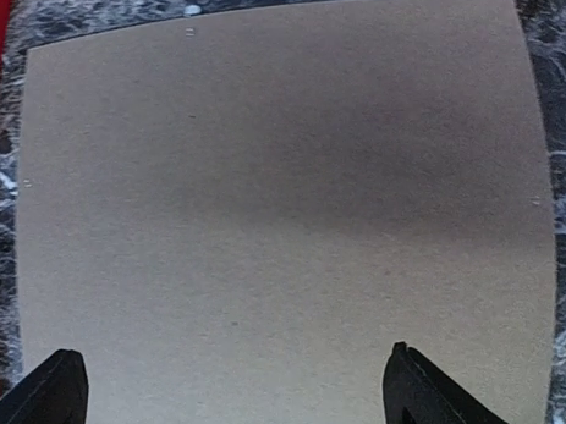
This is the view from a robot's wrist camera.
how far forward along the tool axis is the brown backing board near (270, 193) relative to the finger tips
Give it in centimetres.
12
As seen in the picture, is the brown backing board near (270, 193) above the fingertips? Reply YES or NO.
YES.
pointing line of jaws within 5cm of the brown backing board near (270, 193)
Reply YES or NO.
YES.
